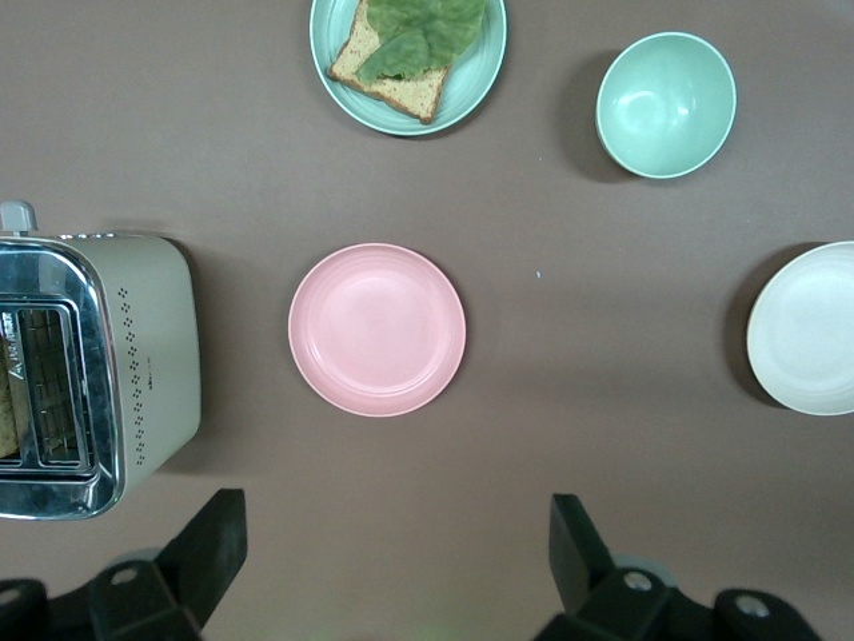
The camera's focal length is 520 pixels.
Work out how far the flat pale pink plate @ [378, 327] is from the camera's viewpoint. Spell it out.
Sixty centimetres
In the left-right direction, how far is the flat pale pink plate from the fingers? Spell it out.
Left: five centimetres
